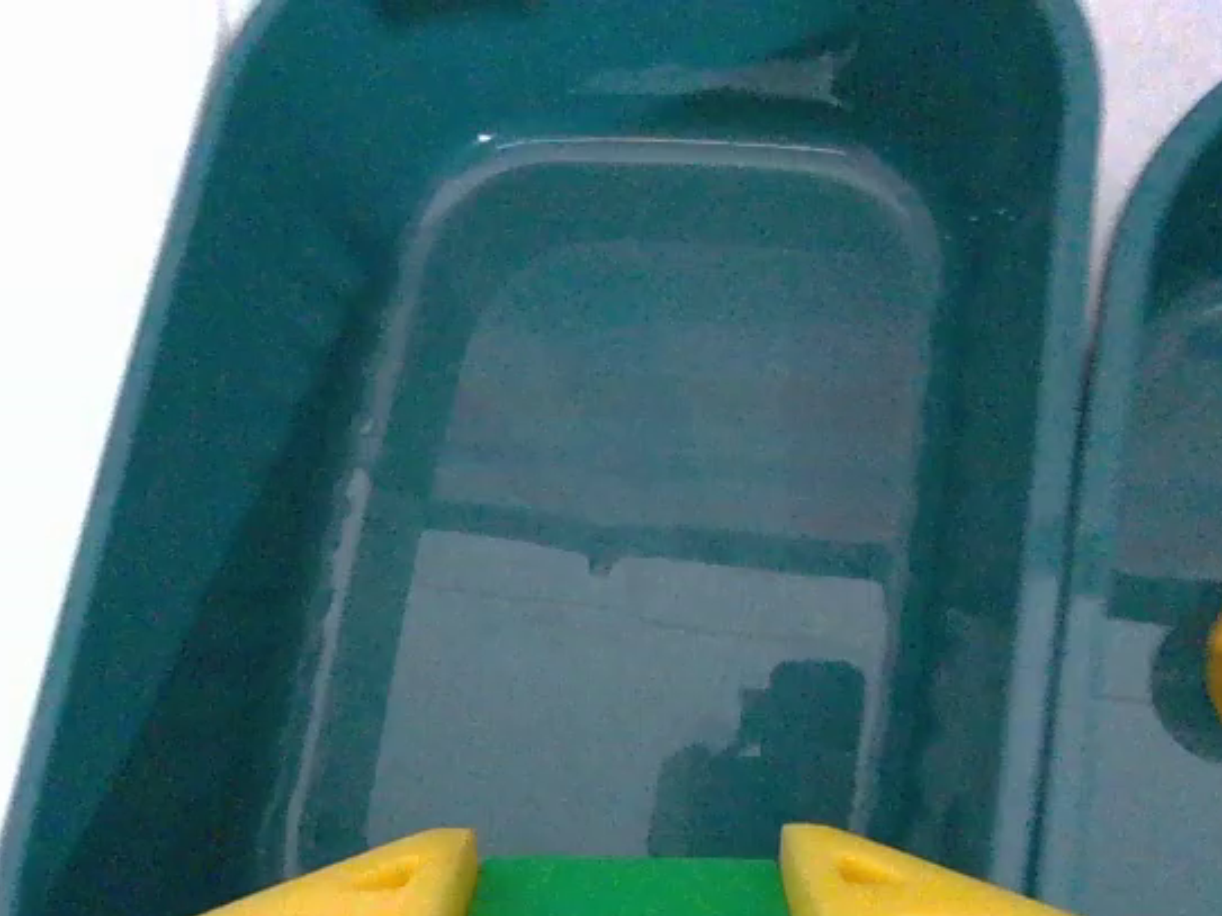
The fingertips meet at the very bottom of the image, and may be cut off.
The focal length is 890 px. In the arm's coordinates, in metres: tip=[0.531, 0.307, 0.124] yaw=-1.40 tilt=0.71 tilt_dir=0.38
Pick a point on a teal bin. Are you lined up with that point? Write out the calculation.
Teal bin: pixel (583, 489)
Going straight down, the gripper lands at: (624, 876)
Gap right in the image ≈ -0.028 m
Gap up in the image ≈ 0.075 m
Image right, in the arm's axes = (cos(yaw), sin(yaw)) = (cos(-1.40), sin(-1.40)) = (0.170, -0.985)
Image up, in the arm's axes = (-sin(yaw), cos(yaw)) = (0.985, 0.170)
Move = gap right × image right + gap up × image up = -0.028 × (0.170, -0.985) + 0.075 × (0.985, 0.170) = (0.069, 0.040) m
Goal = tip + move = (0.531, 0.307) + (0.069, 0.040) = (0.600, 0.347) m
Distance to move = √(0.069² + 0.040²) = 0.080 m
Lined up (within 0.02 m)? 0.080 ≥ 0.02, so no
